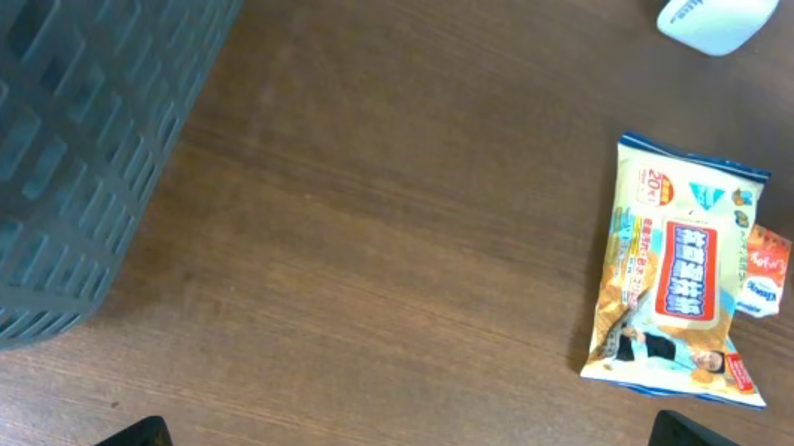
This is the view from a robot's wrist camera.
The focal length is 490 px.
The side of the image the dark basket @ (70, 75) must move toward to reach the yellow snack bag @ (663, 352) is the right.
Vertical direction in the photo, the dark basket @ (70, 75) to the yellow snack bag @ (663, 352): down.
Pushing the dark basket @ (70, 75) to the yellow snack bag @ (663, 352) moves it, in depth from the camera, farther
